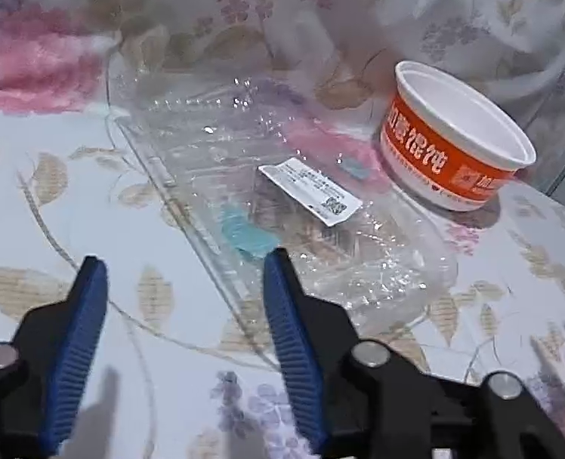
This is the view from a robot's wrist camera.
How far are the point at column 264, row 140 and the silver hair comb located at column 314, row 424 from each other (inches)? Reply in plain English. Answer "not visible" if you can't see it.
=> not visible
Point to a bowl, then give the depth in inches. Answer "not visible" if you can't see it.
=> column 453, row 138, 13 inches
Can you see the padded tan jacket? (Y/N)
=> N
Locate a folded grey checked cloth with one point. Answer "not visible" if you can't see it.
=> not visible
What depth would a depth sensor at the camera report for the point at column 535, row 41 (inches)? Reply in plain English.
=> Close to 16 inches.
